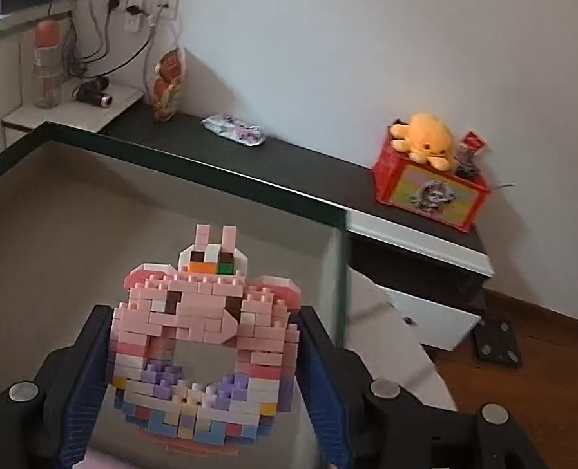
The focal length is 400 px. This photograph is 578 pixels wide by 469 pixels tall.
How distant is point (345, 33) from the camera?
1.070 m

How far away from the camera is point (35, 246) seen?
25.6cm

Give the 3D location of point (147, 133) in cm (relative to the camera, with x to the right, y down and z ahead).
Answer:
(-40.1, -29.4, 107.0)

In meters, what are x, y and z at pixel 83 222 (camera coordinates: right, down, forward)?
(-0.167, -0.009, 0.294)

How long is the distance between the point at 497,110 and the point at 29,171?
52.09 inches

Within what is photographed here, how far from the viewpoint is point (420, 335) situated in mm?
1197

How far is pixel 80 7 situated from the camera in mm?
1021

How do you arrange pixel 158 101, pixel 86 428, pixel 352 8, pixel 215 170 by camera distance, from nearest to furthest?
pixel 86 428 → pixel 215 170 → pixel 352 8 → pixel 158 101

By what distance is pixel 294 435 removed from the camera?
214mm

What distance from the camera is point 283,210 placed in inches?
13.01

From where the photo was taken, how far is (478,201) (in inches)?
43.69

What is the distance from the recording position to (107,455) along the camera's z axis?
0.135 meters

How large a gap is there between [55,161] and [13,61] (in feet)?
2.800

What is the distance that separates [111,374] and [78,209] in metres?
0.254

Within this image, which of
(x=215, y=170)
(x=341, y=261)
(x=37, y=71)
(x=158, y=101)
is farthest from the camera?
(x=158, y=101)

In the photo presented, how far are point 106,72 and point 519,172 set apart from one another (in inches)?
58.95

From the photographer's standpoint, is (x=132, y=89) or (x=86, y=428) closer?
(x=86, y=428)

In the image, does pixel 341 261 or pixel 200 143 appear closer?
pixel 341 261

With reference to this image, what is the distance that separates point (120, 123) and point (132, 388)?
115.3 centimetres

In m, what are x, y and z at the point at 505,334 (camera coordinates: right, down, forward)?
(0.941, 0.419, 1.475)

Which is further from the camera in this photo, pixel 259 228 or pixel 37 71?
pixel 37 71

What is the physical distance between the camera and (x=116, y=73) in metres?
1.163

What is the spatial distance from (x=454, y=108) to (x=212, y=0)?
0.829 meters
